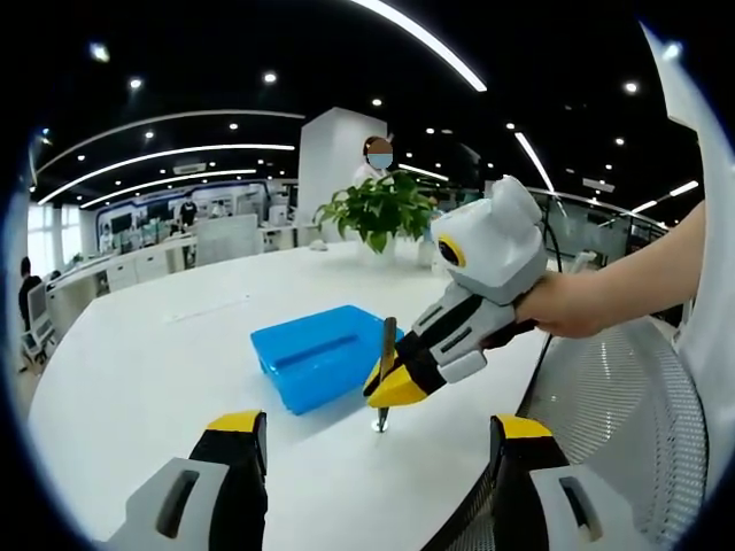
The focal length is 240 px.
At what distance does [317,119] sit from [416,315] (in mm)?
3672

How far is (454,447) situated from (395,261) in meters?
0.80

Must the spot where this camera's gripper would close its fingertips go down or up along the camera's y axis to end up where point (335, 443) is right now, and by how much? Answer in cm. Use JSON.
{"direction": "down", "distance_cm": 7.9}

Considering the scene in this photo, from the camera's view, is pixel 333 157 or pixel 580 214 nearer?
pixel 333 157

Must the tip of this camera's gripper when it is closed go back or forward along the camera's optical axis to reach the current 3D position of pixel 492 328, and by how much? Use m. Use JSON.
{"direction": "forward", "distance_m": 0.036}

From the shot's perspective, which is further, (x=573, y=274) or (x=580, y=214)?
(x=580, y=214)

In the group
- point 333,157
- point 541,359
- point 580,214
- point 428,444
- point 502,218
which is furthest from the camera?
point 580,214

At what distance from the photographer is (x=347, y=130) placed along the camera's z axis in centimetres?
264.5

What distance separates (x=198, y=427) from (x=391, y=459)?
0.21 m

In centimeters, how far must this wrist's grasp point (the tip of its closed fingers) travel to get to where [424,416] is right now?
14.9

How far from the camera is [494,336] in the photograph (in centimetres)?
15.8

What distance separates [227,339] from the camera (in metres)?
0.36

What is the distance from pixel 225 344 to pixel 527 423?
1.361 feet

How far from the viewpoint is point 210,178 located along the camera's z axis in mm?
3673

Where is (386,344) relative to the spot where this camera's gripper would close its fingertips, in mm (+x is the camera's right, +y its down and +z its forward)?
(2, -24, 70)

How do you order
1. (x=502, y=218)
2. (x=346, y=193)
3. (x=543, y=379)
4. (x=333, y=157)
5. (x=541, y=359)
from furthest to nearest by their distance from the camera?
(x=333, y=157) → (x=346, y=193) → (x=541, y=359) → (x=543, y=379) → (x=502, y=218)

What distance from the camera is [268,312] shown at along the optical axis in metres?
0.47

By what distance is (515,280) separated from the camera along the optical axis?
0.14 metres

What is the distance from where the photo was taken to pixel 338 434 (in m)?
0.21

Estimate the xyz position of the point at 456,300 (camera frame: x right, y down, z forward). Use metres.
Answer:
(0.066, 0.000, 0.202)

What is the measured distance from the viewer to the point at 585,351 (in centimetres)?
22.4

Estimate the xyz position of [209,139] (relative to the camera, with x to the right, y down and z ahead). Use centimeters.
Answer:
(-307.2, -290.1, 282.7)

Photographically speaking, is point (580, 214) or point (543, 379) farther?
point (580, 214)

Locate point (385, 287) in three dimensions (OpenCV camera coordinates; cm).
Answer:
(1.4, -3.3, 63.7)

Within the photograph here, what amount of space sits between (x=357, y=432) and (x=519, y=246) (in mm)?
218

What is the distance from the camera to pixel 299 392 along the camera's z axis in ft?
0.72

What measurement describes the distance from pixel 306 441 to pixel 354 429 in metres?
0.05
